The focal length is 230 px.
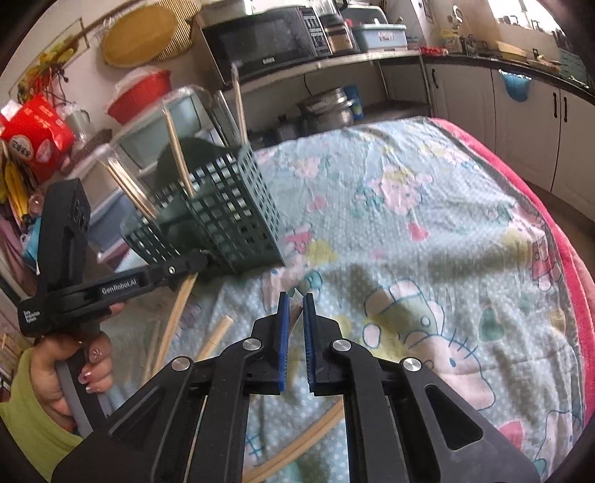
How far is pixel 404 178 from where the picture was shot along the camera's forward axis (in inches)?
11.37

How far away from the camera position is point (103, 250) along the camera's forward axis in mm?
698

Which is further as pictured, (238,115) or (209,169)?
(209,169)

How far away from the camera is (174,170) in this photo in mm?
245

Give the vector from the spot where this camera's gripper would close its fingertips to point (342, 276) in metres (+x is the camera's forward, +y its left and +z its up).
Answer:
(0.071, -0.041, 0.007)

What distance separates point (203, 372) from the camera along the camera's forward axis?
6.5cm

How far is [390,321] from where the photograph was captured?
6.18 inches

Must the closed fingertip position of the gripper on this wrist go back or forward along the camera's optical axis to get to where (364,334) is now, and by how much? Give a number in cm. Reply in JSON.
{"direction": "forward", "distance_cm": 3.1}

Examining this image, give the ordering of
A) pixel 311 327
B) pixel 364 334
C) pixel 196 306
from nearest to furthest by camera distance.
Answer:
pixel 311 327 < pixel 364 334 < pixel 196 306

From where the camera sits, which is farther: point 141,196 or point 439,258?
point 141,196

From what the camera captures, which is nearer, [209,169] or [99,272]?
[209,169]

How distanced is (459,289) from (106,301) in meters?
0.259

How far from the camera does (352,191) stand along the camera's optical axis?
1.001ft

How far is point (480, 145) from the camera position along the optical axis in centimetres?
28.8

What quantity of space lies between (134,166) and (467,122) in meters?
1.643

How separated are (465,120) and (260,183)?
137.2 centimetres

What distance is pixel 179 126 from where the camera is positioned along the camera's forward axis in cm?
62.8

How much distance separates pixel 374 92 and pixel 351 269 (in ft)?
5.061

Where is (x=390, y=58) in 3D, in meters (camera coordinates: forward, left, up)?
(1.005, -0.612, 1.194)

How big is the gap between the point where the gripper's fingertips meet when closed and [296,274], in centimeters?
9.7

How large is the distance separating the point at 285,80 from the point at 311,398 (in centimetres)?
129.3

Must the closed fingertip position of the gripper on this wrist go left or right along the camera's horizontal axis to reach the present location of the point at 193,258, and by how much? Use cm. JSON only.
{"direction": "left", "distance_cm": 8.9}

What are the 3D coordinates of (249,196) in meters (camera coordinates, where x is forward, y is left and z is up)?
(0.195, 0.040, 0.042)

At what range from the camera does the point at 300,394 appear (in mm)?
140

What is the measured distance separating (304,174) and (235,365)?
36.8 cm

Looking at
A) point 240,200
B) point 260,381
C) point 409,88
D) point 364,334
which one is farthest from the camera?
point 409,88

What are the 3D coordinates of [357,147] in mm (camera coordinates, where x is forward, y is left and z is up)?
(417, -125, 194)
